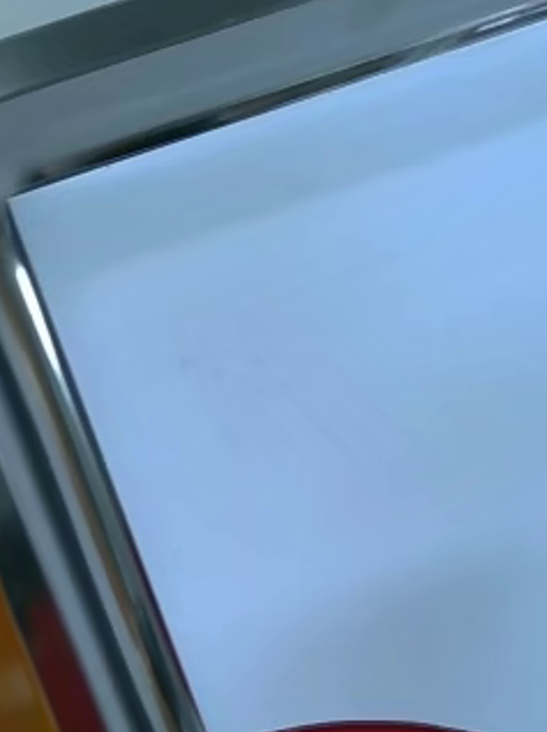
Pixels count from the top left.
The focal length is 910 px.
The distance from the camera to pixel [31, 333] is 21 cm.
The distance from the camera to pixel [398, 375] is 23 cm.
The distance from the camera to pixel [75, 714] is 18 cm.
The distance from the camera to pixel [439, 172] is 23 cm.
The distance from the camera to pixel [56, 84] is 18 cm.
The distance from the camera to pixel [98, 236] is 21 cm.
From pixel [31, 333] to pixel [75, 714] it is 9 cm.
